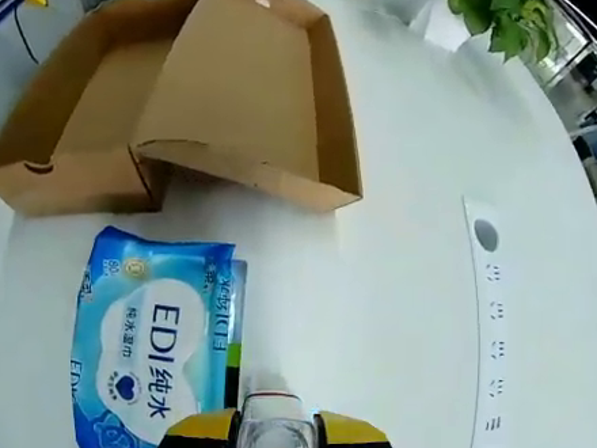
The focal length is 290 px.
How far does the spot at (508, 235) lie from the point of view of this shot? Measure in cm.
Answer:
29.7cm, roughly.
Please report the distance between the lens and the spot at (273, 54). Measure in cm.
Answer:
27.1cm or so.
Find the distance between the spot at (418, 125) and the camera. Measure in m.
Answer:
That's 0.327m.
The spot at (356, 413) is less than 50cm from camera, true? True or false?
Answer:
True.
